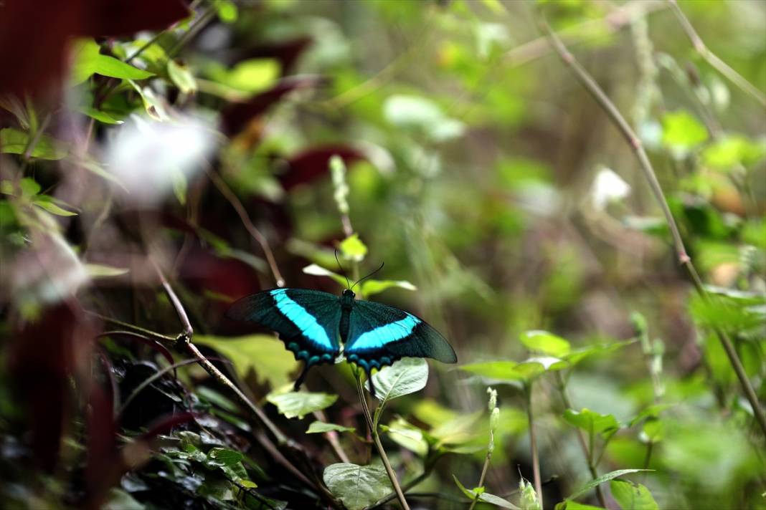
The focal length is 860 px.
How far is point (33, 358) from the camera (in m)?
0.207
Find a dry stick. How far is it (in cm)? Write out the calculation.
Position in the image: (246, 223)
Endpoints: (206, 161), (284, 284)
Apparent span = sqrt((284 - 206)^2 + (284 - 161)^2) = 146 px
Physical span ≈ 5.8 cm
Depth = focal length * physical span / apparent span = 860 * 5.8 / 146 = 34.2 cm
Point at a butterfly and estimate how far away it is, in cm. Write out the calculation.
Position in the image: (343, 325)
Endpoints: (228, 309), (453, 350)
Apparent span = sqrt((453 - 228)^2 + (350 - 309)^2) = 229 px
Physical span ≈ 7.1 cm
Depth = focal length * physical span / apparent span = 860 * 7.1 / 229 = 26.7 cm
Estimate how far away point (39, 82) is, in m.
0.211
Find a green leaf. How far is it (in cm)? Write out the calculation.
Position in the image: (255, 356)
Endpoints: (194, 335), (293, 370)
Apparent span = sqrt((293 - 194)^2 + (370 - 335)^2) = 105 px
Physical span ≈ 3.7 cm
Depth = focal length * physical span / apparent span = 860 * 3.7 / 105 = 30.3 cm
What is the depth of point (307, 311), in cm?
27.4
